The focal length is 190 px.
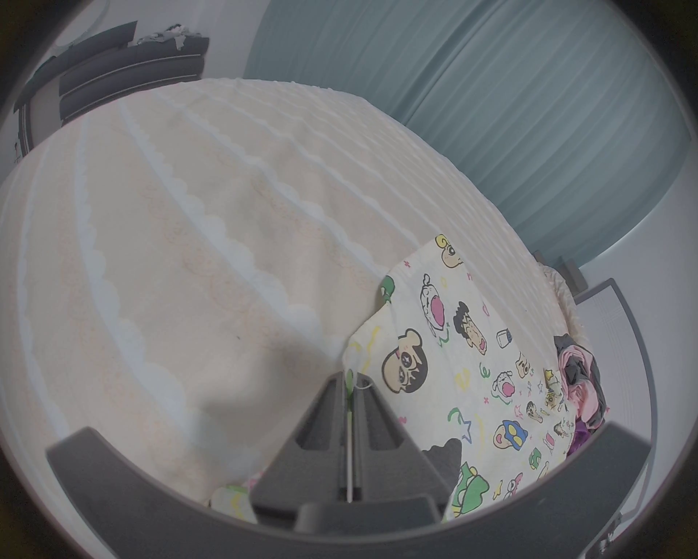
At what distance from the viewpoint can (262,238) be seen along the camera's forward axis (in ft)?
0.391

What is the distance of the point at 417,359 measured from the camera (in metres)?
0.118

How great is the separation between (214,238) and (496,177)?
4.739 feet

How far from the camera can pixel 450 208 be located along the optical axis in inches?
13.48

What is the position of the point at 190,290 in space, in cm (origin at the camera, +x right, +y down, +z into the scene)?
(-8.4, 0.6, 8.3)

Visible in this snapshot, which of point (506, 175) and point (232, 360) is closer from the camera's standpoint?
point (232, 360)

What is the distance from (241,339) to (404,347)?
98 millimetres

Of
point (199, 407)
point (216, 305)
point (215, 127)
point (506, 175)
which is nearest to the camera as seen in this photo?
point (199, 407)

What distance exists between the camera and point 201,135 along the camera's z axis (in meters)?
0.143

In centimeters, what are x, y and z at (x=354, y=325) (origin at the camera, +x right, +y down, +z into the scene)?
(0.4, 2.8, 11.5)

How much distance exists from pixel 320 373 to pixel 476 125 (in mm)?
1420

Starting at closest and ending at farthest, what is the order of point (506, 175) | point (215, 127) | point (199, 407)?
point (199, 407), point (215, 127), point (506, 175)

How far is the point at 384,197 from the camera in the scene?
0.225m

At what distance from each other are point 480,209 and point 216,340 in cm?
73.0

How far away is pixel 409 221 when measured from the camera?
222 mm

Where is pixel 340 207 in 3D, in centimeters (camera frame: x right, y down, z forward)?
(-0.6, -6.8, 17.3)

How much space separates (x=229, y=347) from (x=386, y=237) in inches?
6.19

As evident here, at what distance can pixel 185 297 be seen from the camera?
0.081 metres

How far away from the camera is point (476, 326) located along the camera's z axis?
17.3 centimetres

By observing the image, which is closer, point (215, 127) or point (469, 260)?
point (215, 127)

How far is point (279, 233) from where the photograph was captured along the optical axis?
127mm

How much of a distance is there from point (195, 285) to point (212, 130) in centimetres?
20.1

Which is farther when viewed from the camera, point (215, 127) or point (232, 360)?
point (215, 127)
